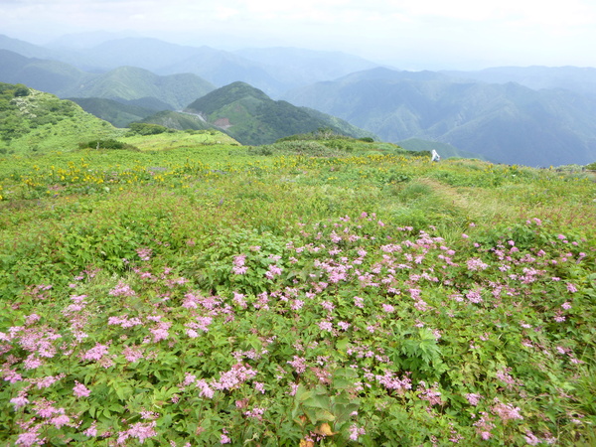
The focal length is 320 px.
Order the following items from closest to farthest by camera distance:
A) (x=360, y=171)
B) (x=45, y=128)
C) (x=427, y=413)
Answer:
(x=427, y=413), (x=360, y=171), (x=45, y=128)

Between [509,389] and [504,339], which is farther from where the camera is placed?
[504,339]

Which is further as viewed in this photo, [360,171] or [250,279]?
[360,171]

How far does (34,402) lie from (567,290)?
274 inches

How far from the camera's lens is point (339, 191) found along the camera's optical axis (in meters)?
11.2

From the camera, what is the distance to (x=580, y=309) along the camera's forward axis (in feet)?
15.2

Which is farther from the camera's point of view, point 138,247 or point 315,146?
point 315,146

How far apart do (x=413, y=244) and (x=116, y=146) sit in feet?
102

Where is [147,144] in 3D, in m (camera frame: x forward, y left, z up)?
(42.53, 20.29, 10.65)

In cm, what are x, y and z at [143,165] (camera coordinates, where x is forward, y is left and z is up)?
(1756, 860, 324)

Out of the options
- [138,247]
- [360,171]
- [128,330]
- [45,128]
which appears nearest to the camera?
[128,330]

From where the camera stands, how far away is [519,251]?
21.0ft

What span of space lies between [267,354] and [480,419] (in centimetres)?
234

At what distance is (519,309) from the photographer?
4797mm

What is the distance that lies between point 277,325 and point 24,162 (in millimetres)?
21223

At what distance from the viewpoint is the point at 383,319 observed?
15.1 feet

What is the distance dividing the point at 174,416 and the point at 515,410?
323 centimetres

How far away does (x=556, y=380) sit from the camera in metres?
3.58

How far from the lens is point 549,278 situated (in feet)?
18.1

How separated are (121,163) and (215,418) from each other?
19532 millimetres

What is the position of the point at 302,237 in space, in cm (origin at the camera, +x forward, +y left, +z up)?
(688, -10, -31)

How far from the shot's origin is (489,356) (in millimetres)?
4039

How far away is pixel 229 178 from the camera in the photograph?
14.1 m
